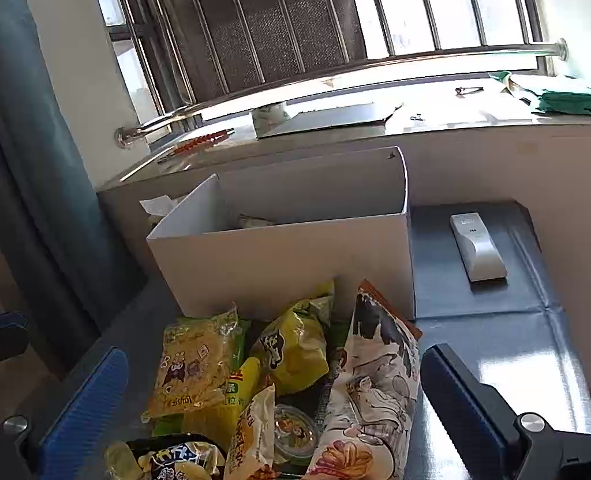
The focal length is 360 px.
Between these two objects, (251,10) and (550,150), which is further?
(251,10)

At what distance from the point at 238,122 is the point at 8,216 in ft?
2.399

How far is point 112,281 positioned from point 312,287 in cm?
61.7

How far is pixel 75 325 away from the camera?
779 millimetres

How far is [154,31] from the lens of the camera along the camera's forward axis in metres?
1.027

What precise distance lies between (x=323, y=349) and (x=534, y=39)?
1.014 meters

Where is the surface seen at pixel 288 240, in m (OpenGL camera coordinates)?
(-0.006, 0.000, -0.326)

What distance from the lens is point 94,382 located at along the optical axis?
3.17 inches

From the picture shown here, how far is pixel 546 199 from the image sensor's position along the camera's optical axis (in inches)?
18.48

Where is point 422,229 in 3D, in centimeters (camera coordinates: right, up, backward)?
(18.1, 1.5, -48.4)

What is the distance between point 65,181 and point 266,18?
689mm

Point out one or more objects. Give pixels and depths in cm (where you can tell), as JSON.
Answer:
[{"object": "white cartoon bag", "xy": [369, 402], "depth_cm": 20.4}, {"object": "yellow noodle pack", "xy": [193, 367], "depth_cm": 26.4}, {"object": "windowsill", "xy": [392, 119]}, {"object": "white remote", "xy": [477, 246], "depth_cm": 37.0}]

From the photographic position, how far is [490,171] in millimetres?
485

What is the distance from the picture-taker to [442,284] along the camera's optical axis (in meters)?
0.373

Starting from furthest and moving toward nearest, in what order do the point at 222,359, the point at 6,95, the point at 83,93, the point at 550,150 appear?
the point at 83,93 > the point at 6,95 > the point at 550,150 > the point at 222,359

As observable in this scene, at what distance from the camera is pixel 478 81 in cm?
80.7

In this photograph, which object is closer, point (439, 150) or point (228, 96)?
point (439, 150)

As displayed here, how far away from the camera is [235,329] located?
0.287m
